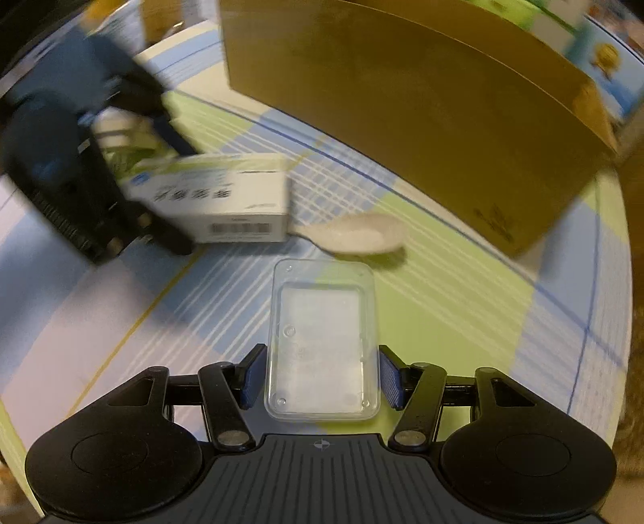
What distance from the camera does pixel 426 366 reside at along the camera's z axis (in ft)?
0.317

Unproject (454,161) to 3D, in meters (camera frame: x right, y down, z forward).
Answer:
(0.093, -0.082, 0.185)

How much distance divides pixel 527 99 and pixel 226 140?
9.37 inches

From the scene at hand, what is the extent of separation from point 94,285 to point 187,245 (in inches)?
3.59

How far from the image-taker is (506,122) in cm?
13.4

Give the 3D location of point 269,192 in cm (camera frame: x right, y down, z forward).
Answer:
(-3.3, -5.5, 18.3)

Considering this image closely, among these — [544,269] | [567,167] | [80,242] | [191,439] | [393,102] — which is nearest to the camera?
[191,439]

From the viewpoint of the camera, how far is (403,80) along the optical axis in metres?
0.160

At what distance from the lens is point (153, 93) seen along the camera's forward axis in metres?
0.151

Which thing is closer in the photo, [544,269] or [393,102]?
[393,102]

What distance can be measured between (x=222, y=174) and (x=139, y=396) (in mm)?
158

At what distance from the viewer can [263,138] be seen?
0.246m

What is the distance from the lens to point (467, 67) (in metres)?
0.125

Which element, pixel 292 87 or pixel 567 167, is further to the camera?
pixel 292 87

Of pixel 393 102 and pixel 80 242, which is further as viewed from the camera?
pixel 393 102

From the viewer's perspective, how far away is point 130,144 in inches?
7.69

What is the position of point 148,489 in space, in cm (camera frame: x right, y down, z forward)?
(-3.0, 3.6, 3.6)

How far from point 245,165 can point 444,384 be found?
7.06 inches

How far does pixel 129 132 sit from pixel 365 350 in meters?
0.238

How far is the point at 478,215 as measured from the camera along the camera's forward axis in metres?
0.205

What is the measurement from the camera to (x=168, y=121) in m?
0.173

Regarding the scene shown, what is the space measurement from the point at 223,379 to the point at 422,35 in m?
0.197

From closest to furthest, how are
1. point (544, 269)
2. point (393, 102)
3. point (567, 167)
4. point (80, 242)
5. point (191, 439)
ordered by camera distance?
1. point (191, 439)
2. point (80, 242)
3. point (567, 167)
4. point (393, 102)
5. point (544, 269)
